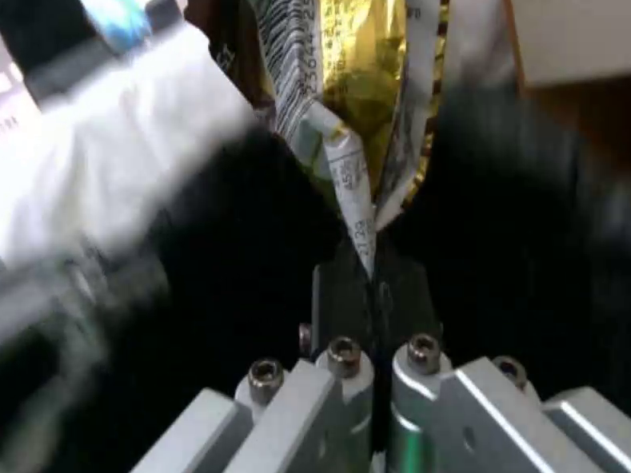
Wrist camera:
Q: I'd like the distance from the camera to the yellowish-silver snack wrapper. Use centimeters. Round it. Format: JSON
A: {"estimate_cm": 11}
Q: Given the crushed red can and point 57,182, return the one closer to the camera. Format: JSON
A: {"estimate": null}
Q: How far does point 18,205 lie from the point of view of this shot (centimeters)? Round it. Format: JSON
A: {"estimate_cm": 43}
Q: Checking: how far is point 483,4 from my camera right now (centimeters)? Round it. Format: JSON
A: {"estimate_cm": 59}
